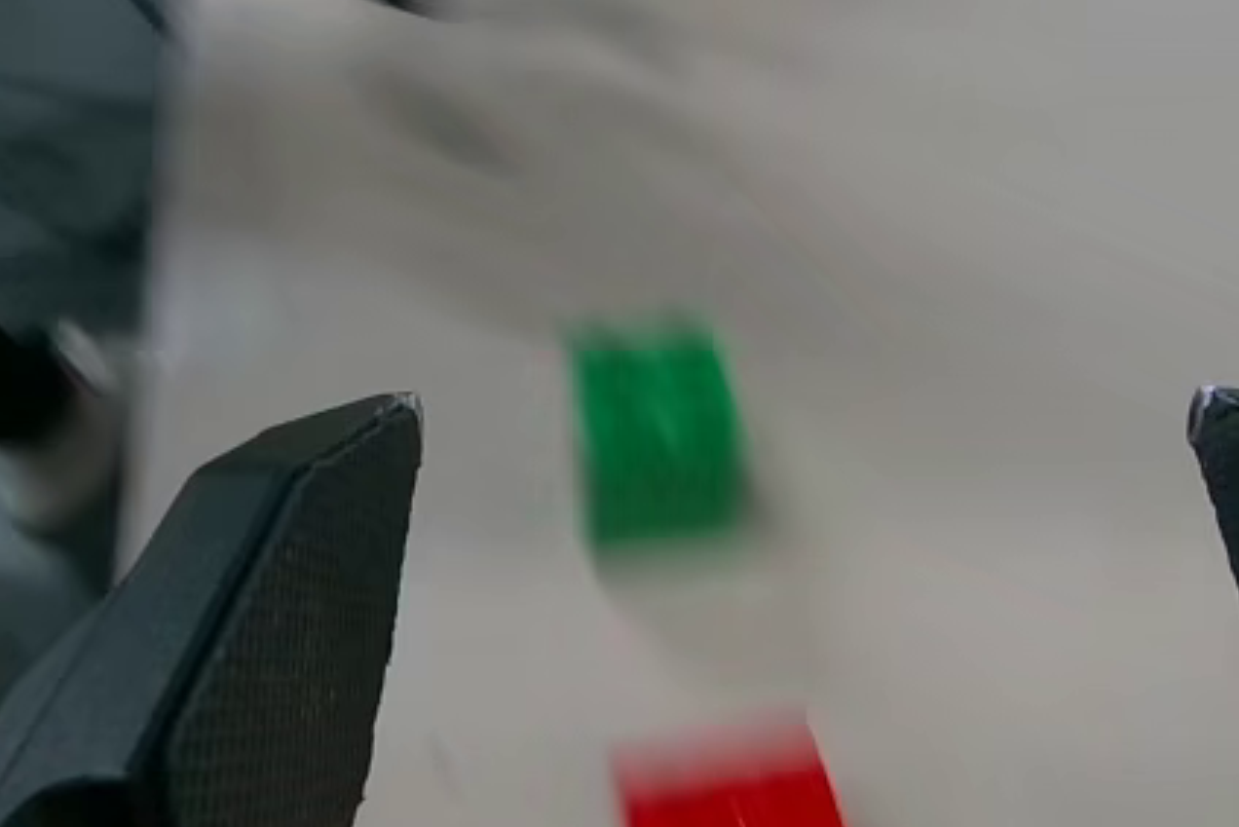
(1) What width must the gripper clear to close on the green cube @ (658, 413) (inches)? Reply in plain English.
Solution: To grasp the green cube @ (658, 413), the gripper must open about 1.2 inches.
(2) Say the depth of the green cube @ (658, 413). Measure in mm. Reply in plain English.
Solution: The distance between the lens and the green cube @ (658, 413) is 220 millimetres.
